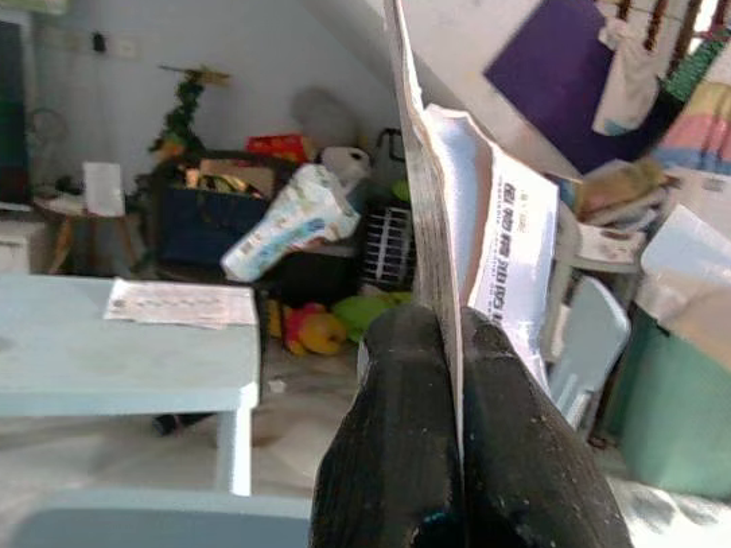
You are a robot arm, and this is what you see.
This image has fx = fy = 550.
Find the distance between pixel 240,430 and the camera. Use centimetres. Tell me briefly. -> Close to 98.1 cm.
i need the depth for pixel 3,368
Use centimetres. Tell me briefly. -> 92.7 cm from the camera.
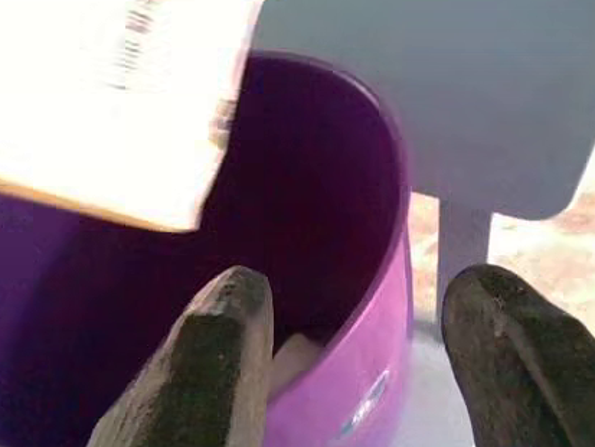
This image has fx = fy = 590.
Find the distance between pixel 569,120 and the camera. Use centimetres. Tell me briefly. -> Close to 34.7 cm.
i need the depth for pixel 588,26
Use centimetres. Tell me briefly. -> 31.0 cm from the camera.
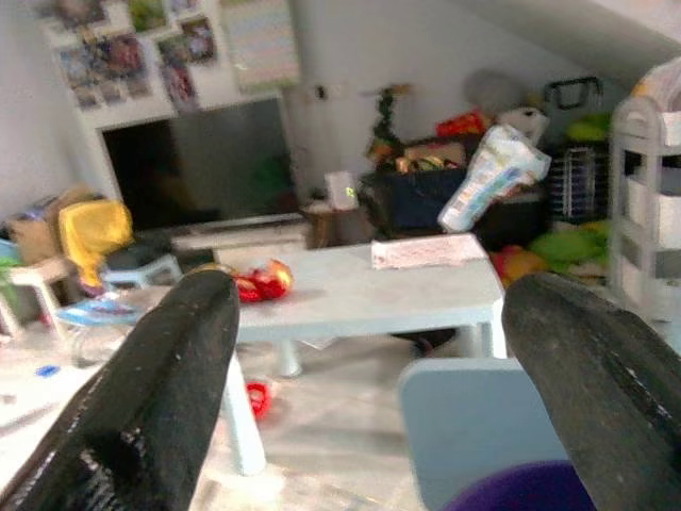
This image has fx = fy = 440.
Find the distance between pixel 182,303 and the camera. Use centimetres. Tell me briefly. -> Close to 8.0 cm.
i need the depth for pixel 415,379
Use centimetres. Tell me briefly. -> 47.4 cm from the camera.
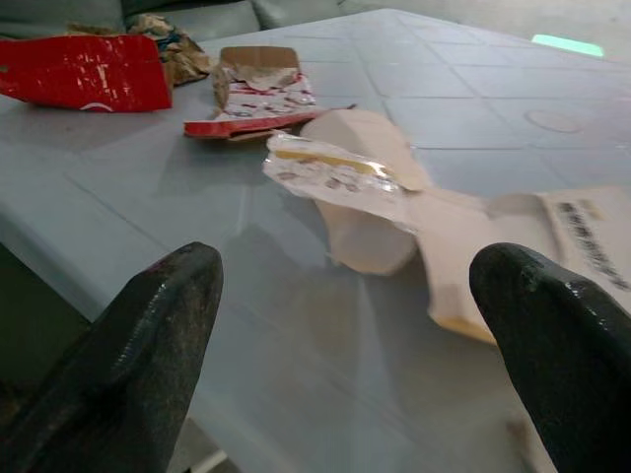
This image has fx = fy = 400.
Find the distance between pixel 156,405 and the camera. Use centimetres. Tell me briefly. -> Close to 6.4 cm.
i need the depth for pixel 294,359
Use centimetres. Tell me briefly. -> 15.0 cm from the camera.
